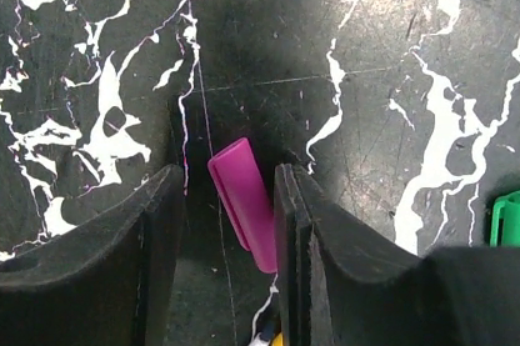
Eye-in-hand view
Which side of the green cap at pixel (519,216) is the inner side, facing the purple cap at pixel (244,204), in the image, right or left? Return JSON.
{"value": "left"}
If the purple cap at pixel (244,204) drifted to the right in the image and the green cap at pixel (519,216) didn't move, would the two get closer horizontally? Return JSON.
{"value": "yes"}
